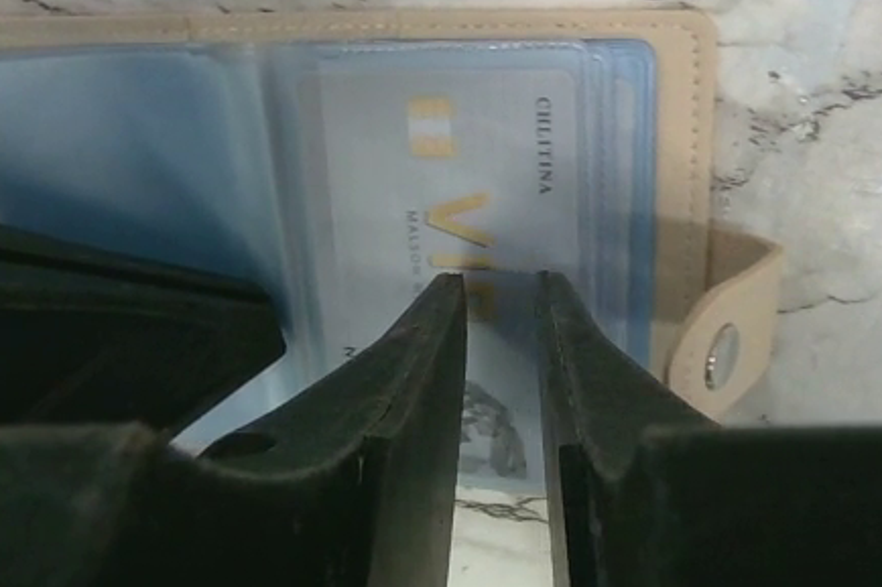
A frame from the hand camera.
Sideways adjustment for the beige cover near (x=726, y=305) (inches)?

1.4 in right.

